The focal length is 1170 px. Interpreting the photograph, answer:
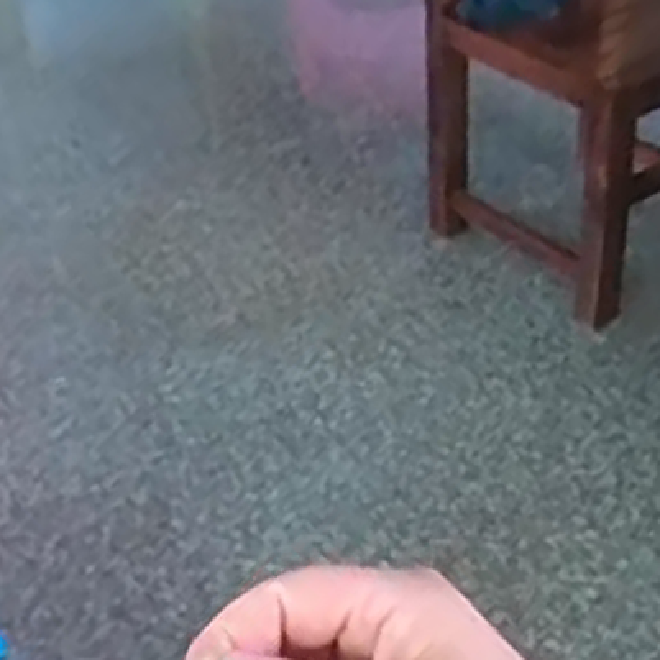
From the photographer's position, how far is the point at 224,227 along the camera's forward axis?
6.700 ft

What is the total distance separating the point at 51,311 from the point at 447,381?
646 millimetres

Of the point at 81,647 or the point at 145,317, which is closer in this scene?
the point at 81,647

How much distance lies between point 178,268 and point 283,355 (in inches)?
12.78

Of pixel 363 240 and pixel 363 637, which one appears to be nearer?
pixel 363 637

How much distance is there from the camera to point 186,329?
1.829 metres

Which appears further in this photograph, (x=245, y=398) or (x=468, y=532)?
(x=245, y=398)

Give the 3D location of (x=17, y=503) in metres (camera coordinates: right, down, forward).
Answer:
(-0.400, 0.223, 1.533)

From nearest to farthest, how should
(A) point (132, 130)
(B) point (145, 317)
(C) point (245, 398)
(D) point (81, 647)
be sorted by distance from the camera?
(D) point (81, 647)
(C) point (245, 398)
(B) point (145, 317)
(A) point (132, 130)

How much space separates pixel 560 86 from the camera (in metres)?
1.648

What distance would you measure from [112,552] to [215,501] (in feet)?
0.478

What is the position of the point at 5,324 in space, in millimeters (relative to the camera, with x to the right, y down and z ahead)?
(-501, -9, 1854)

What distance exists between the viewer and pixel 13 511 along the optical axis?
151.9 cm

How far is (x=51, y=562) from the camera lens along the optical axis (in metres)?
1.456

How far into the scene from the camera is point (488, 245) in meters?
1.951

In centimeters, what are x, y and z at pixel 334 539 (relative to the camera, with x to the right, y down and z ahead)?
(0.6, 26.0, 146.0)

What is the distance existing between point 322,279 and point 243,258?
153mm

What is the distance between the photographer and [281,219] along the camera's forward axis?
204.0 centimetres

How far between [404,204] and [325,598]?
5.704 ft

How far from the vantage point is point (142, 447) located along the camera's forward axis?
1.610 metres

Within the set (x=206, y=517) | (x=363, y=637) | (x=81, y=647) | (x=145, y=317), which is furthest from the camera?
(x=145, y=317)

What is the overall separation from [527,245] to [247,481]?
2.100ft

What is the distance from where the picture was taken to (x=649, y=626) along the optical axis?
1318mm
